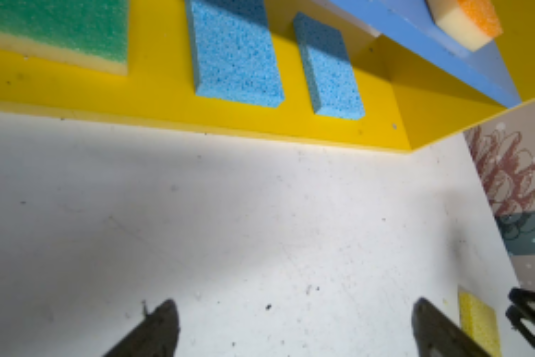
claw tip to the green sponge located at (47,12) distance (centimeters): 19
